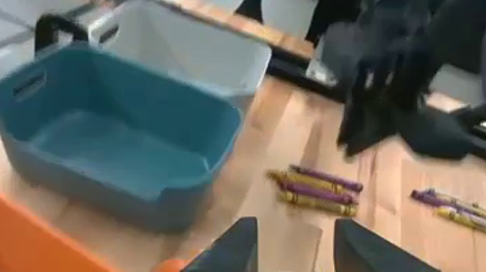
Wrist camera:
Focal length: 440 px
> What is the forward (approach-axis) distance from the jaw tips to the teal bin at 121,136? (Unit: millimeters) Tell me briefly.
Estimated 359 millimetres.
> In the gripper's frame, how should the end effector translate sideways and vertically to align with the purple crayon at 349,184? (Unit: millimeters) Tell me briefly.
Shift 97 millimetres to the right and 148 millimetres down.
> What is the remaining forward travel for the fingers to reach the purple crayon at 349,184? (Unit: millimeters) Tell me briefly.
Approximately 383 millimetres.
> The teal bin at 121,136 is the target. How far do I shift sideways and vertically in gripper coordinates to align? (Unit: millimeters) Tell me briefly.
Move 160 millimetres to the left and 81 millimetres down.
